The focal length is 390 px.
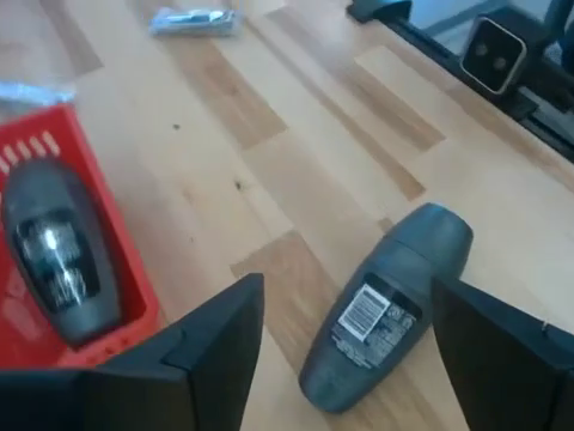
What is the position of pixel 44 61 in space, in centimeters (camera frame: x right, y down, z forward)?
(-20.9, -13.3, 35.3)

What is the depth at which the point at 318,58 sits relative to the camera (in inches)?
13.00

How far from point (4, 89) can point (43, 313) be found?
21.2cm

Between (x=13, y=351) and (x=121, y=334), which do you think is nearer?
(x=121, y=334)

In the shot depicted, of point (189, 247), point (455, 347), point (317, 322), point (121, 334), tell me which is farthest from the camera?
point (189, 247)

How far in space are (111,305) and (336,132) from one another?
18.3 cm

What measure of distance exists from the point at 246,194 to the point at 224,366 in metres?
0.193

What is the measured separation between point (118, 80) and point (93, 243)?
0.178 metres

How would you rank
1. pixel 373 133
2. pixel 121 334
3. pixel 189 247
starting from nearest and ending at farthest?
pixel 121 334, pixel 189 247, pixel 373 133

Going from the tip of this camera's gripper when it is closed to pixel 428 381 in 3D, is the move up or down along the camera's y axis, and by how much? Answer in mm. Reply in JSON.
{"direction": "down", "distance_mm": 63}

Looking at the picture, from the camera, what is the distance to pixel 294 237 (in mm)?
239

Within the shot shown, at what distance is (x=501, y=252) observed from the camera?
22.2 cm

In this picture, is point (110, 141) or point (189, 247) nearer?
point (189, 247)

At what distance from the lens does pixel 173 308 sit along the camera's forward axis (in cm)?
22.2

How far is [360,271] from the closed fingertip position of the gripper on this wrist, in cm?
8.7

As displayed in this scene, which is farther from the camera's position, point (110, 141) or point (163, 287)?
point (110, 141)

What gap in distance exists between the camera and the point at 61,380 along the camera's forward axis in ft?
0.116

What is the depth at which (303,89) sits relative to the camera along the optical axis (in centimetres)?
31.0

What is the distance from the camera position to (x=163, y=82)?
1.075 feet

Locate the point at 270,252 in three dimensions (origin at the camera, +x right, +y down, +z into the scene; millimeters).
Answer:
(-9, 22, 235)

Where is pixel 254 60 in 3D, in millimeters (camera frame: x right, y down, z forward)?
(-27, -132, 334)

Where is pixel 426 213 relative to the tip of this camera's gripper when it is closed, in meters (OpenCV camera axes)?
(0.054, -0.021, 0.088)

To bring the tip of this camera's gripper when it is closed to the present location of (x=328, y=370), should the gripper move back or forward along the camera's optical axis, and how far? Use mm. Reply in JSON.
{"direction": "forward", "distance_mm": 69}

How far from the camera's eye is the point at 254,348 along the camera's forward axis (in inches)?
3.61

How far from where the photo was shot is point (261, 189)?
0.261m

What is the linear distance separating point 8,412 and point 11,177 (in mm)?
233

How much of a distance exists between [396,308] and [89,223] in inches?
6.55
